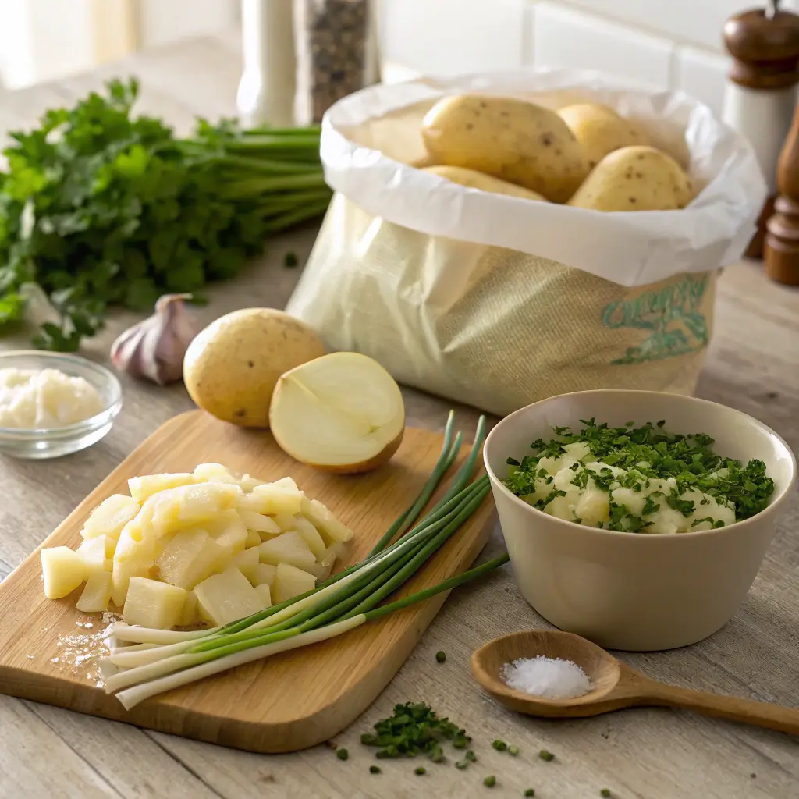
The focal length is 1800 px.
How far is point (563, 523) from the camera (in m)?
0.855
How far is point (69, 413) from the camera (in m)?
1.048
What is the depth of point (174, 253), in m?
1.247
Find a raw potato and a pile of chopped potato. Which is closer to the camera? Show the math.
Raw potato: at (506, 142), depth ≈ 108.8 cm
Pile of chopped potato: at (197, 550), depth ≈ 88.8 cm
Compare the depths: 88.8 < 108.8
Answer: pile of chopped potato
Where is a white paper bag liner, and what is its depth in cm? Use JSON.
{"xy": [555, 223], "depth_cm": 101.1}
